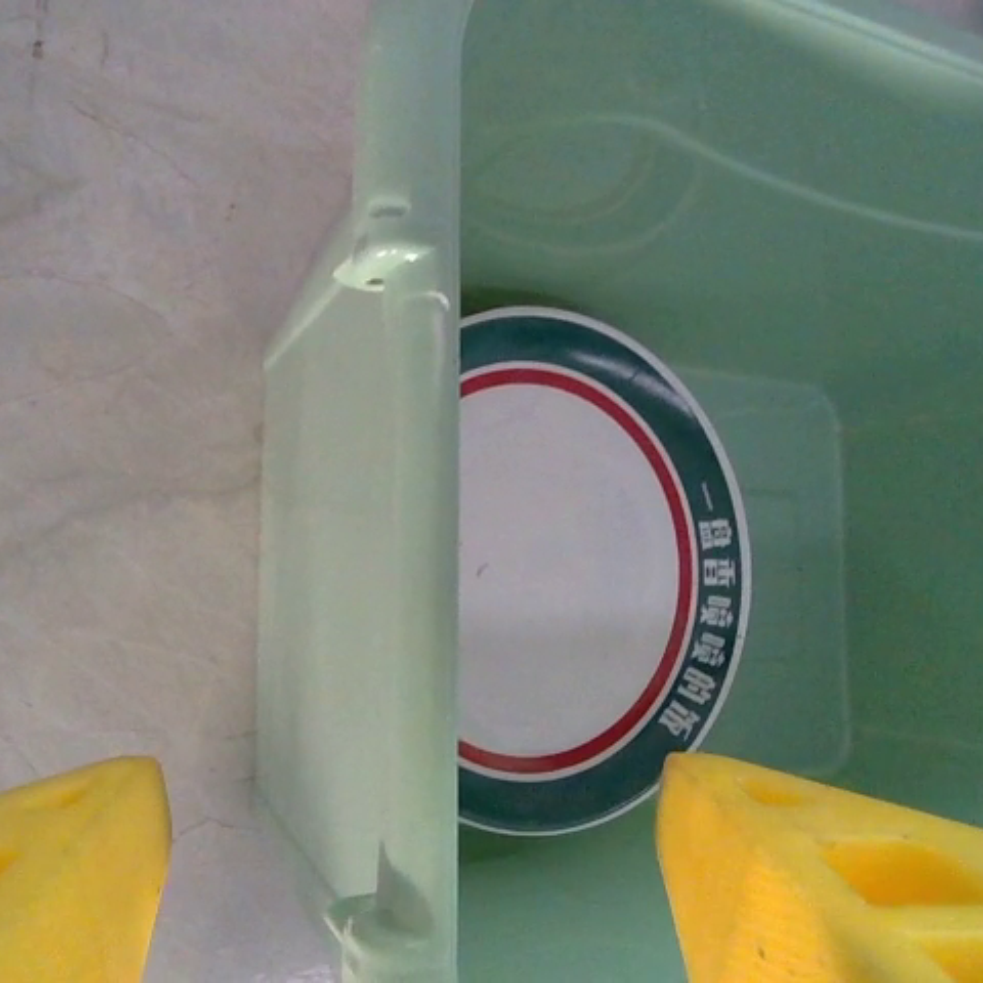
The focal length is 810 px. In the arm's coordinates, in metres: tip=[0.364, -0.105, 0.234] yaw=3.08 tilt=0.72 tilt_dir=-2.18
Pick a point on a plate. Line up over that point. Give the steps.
Plate: pixel (582, 574)
Where the gripper would land: (161, 672)
Error right in the image ≈ 0.147 m
Error up in the image ≈ 0.035 m
Image right, in the arm's axes = (cos(yaw), sin(yaw)) = (cos(3.08), sin(3.08)) = (-0.998, 0.062)
Image up, in the arm's axes = (-sin(yaw), cos(yaw)) = (-0.062, -0.998)
Move = error right × image right + error up × image up = 0.147 × (-0.998, 0.062) + 0.035 × (-0.062, -0.998) = (-0.149, -0.026) m
New position = tip + move = (0.364, -0.105) + (-0.149, -0.026) = (0.215, -0.131) m
Length of the move = √((-0.149)² + (-0.026)²) = 0.151 m
Lined up to begin with (within 0.02 m)? 0.151 ≥ 0.02, so no
